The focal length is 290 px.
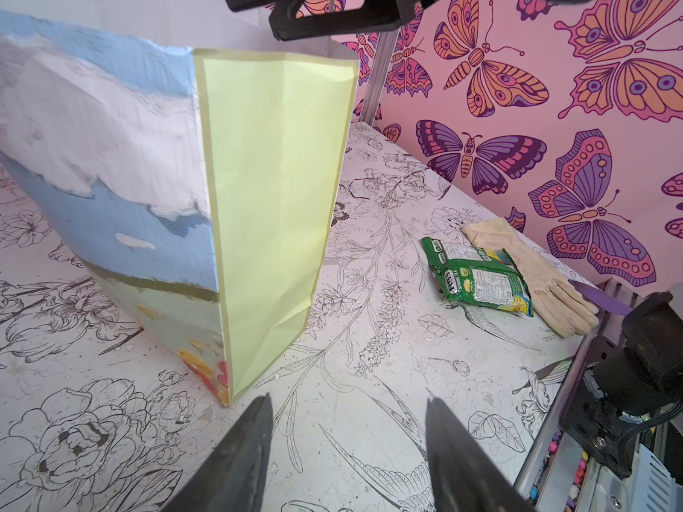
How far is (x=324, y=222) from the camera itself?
240 mm

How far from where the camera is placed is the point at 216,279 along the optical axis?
0.170 meters

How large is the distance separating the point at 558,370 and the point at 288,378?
0.368 meters

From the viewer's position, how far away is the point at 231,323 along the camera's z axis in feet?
0.665

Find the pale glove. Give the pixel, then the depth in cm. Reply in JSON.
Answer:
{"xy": [544, 274], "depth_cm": 51.9}

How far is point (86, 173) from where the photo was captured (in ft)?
0.453

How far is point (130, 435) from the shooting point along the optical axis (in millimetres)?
251

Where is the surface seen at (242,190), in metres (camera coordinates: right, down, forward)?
(-0.052, -0.032, 0.152)

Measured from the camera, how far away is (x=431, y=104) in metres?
0.754

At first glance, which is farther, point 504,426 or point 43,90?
point 504,426

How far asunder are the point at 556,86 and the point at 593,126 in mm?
102

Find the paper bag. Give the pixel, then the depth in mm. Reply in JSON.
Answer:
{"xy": [273, 177], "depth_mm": 166}

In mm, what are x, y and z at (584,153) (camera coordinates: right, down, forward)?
(479, -189, 549)

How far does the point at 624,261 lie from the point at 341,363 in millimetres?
616

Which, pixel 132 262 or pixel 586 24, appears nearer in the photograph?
pixel 132 262

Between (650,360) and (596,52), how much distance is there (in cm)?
49.8

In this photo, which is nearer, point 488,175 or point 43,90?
point 43,90

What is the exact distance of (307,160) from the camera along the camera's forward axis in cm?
18.2

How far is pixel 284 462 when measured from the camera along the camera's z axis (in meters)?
0.260
